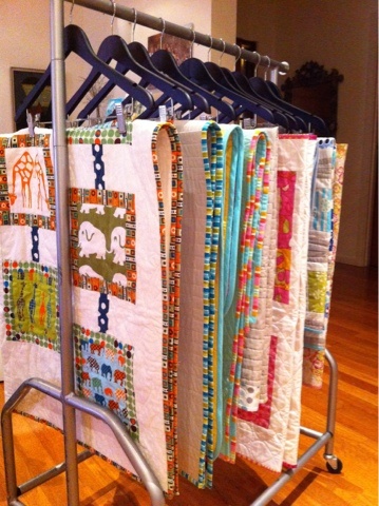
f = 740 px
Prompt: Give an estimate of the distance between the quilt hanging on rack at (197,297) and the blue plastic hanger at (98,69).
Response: The distance is about 0.7 meters.

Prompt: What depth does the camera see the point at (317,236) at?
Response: Maybe 2.6 meters.

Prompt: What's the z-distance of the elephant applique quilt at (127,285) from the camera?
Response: Roughly 2.0 meters.

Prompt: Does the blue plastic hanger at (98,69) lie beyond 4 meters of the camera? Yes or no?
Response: no

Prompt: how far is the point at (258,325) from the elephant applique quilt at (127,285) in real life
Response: Just about 0.5 meters.

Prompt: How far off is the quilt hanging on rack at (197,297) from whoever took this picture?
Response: It's about 2.1 meters away.

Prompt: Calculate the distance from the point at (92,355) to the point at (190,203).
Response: About 0.5 meters, straight-line.

